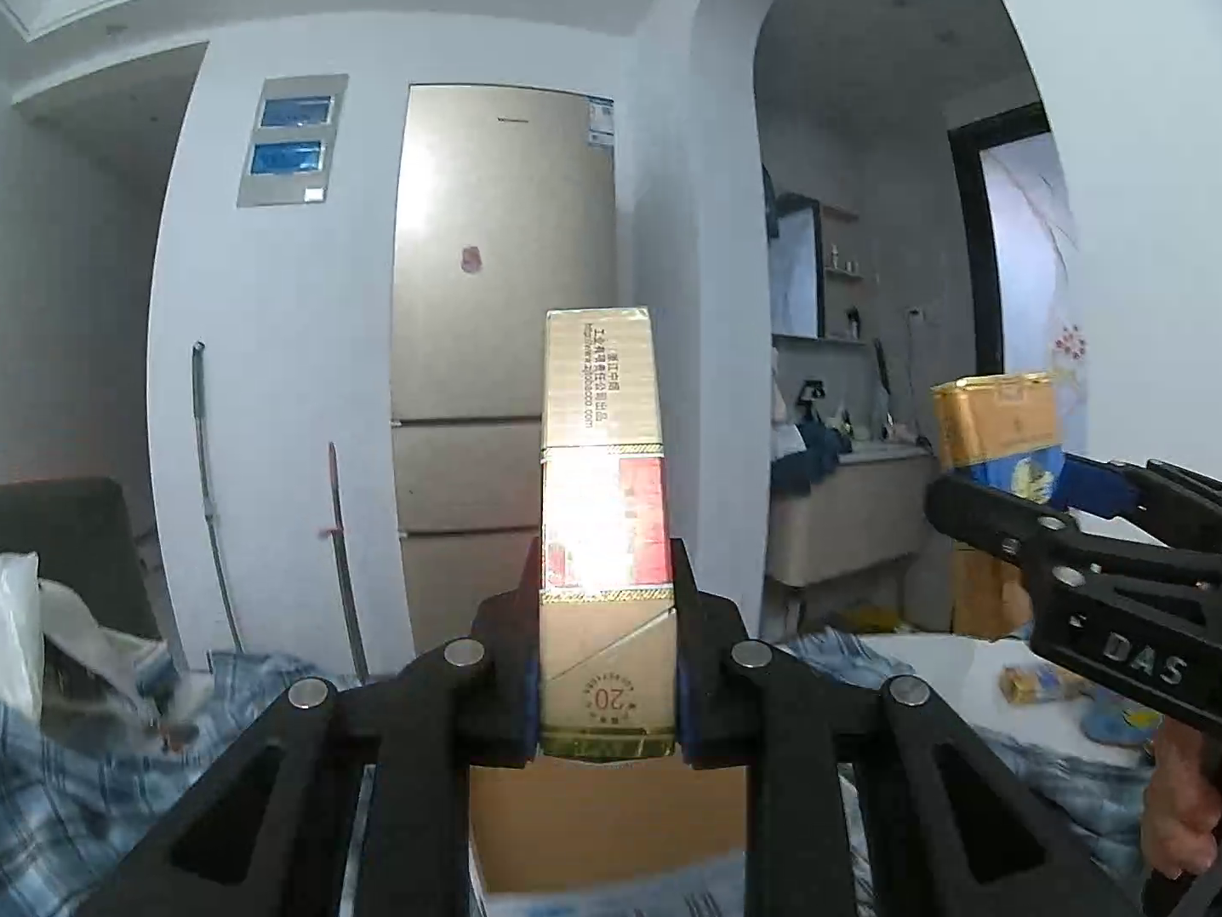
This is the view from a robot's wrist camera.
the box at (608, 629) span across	2.2 cm
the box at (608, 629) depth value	8.2 cm
